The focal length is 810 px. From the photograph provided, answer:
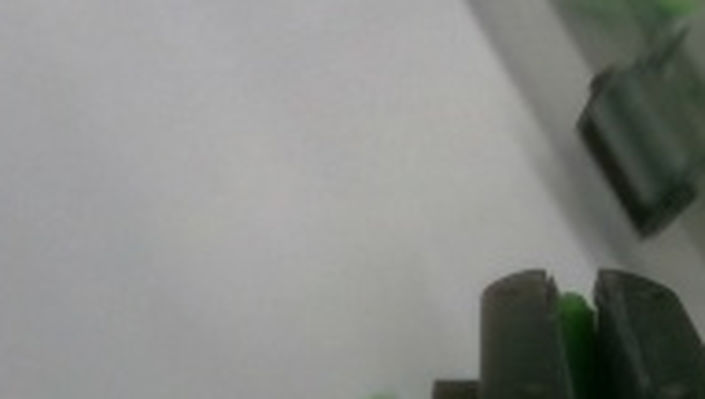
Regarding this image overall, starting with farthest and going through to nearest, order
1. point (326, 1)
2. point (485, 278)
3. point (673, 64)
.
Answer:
1. point (326, 1)
2. point (485, 278)
3. point (673, 64)

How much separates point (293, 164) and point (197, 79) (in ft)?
0.088

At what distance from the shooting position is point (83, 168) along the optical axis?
173 millimetres

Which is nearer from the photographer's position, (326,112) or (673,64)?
(673,64)

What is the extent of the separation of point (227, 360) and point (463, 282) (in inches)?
1.88

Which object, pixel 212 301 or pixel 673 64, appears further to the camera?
pixel 212 301

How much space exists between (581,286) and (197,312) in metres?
0.075

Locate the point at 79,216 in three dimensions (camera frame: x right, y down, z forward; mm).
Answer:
(-52, 4, 170)

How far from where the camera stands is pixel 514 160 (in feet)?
0.530

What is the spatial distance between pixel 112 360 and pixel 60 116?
0.051 m

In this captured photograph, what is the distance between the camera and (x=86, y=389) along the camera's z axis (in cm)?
16.1

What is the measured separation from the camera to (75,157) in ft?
0.569

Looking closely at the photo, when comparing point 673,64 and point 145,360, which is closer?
point 673,64

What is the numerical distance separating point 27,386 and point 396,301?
7.2 centimetres

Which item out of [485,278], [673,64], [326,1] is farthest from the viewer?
[326,1]

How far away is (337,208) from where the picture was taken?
16.4cm

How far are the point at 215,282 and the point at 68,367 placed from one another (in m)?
0.032

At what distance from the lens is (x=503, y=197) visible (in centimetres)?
16.0

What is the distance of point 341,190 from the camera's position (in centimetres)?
16.5

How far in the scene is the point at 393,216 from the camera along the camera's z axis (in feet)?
0.531

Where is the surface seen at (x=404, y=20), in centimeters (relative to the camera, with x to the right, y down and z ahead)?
(1.2, -3.7, 17.3)

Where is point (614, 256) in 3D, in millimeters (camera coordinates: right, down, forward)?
(52, 11, 154)

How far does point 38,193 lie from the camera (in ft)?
0.565
